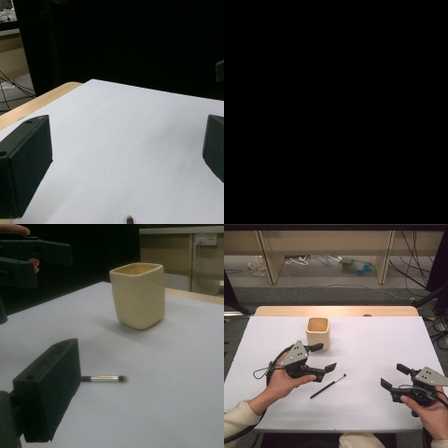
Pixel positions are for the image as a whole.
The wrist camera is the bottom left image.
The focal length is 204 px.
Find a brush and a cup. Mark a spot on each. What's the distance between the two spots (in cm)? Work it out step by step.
Brush: pixel (104, 378), depth ≈ 29.4 cm
Cup: pixel (138, 294), depth ≈ 35.6 cm
Gap in the image plane ≈ 14.3 cm
Depth gap = 35.6 - 29.4 = 6.2 cm
Total distance = sqrt(gap in the image plane^2 + depth gap^2) = sqrt(14.3^2 + 6.2^2) = 15.6 cm
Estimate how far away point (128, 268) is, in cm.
41.4
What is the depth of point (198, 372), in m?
0.28
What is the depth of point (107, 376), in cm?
29.5
